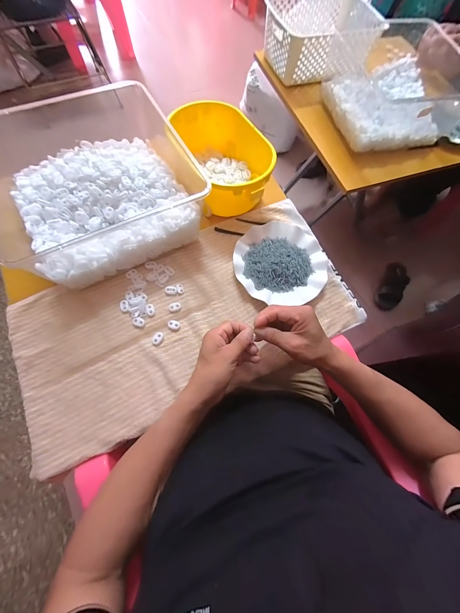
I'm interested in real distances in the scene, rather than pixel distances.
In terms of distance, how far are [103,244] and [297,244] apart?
37.1cm

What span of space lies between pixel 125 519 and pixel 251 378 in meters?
0.236

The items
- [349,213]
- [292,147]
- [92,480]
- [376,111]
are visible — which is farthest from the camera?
[292,147]

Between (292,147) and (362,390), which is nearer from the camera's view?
(362,390)

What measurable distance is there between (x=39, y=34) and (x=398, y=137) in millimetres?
2041

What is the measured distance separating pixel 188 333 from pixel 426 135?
2.612ft

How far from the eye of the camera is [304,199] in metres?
1.358

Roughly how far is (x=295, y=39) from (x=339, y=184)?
1.293 ft

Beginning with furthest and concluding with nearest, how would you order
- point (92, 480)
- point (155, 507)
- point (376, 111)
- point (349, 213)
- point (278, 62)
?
1. point (349, 213)
2. point (278, 62)
3. point (376, 111)
4. point (92, 480)
5. point (155, 507)

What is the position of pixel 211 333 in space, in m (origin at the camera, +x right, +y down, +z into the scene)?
(-0.028, 0.040, 0.339)

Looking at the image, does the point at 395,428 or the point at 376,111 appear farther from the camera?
the point at 376,111

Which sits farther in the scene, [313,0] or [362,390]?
[313,0]

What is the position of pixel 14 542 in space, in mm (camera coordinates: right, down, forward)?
(-613, 675, 667)

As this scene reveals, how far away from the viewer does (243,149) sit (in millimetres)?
522

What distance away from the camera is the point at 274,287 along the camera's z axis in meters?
0.452

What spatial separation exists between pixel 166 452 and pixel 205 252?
348 millimetres

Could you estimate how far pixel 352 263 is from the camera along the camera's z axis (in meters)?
1.230

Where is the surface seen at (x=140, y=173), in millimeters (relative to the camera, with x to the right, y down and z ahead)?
(-169, -251, 441)

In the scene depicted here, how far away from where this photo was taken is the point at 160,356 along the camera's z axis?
0.400m

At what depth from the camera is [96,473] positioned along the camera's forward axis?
33.5cm

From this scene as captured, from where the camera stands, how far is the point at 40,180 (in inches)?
15.92

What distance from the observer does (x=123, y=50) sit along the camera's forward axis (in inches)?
61.43

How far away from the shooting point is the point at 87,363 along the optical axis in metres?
0.390
